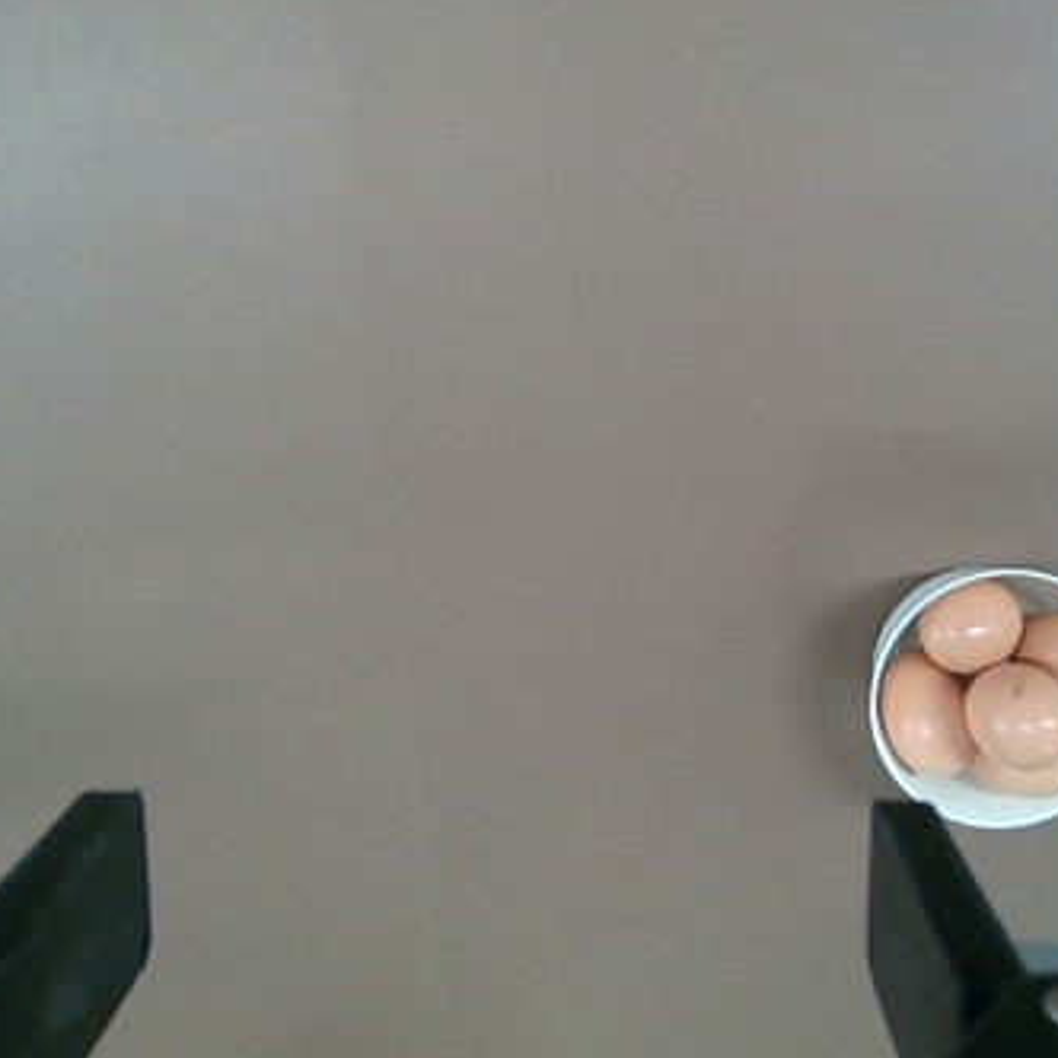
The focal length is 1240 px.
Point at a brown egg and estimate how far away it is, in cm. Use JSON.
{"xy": [970, 629], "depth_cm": 52.9}
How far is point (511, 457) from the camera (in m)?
0.568
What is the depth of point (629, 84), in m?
0.548
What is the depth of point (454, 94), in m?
0.548
